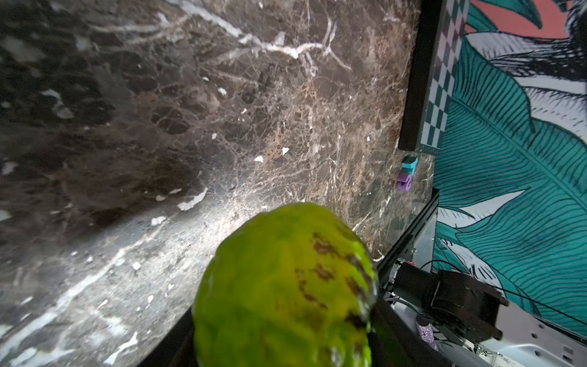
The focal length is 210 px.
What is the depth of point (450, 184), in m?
0.566
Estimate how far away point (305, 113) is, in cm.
19.6
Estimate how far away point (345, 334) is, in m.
0.062
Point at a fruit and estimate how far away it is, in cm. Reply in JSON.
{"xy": [304, 310], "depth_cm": 6.0}
